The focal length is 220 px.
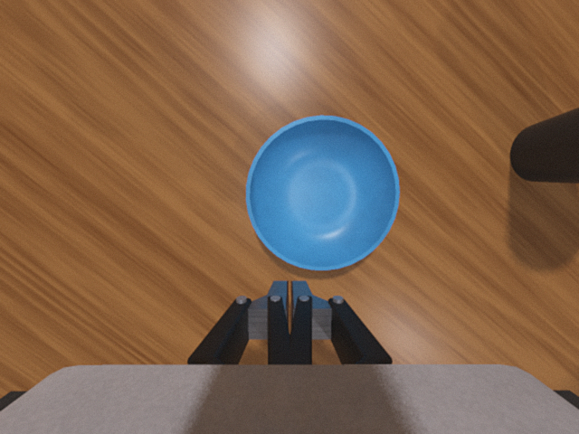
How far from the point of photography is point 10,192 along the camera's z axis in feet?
0.623

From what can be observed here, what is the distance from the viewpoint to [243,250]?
19.9 centimetres

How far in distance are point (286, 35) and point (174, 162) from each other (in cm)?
14.0

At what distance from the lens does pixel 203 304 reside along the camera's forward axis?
20.4 cm

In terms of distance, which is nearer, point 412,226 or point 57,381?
point 57,381

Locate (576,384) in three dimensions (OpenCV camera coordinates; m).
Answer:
(0.285, 0.167, 0.220)

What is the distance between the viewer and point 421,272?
0.673 feet

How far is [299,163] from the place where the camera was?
7.41 inches

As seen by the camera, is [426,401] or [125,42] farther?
[125,42]

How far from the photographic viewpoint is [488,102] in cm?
19.1

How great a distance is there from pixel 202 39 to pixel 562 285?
390 millimetres

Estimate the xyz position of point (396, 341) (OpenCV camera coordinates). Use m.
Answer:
(0.102, 0.118, 0.212)

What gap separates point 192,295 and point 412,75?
272mm

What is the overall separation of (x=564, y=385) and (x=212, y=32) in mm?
464

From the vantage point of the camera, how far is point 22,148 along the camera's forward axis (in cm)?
18.7

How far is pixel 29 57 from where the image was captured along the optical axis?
0.179 metres
